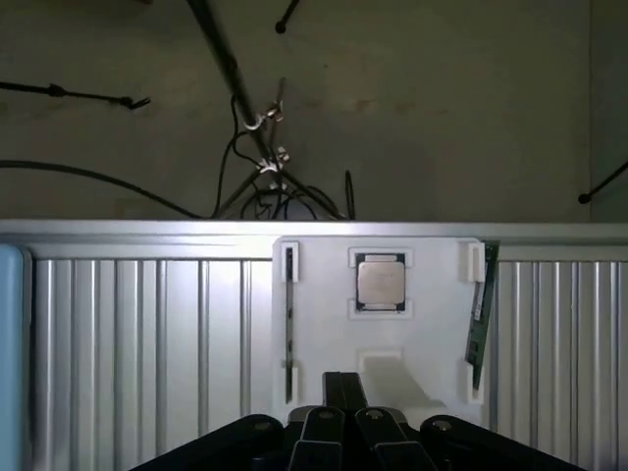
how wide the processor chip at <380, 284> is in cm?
Looks like 4.3 centimetres.
